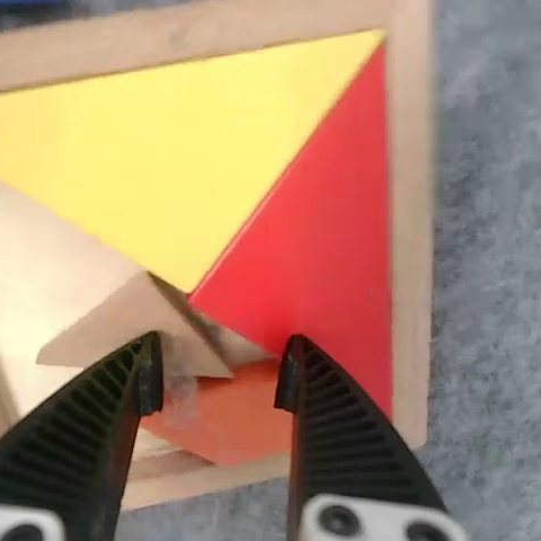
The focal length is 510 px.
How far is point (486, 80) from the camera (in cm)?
12.2
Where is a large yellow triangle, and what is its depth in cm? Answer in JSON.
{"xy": [160, 158], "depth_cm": 10.8}
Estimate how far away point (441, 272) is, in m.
0.14
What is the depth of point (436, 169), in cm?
12.8
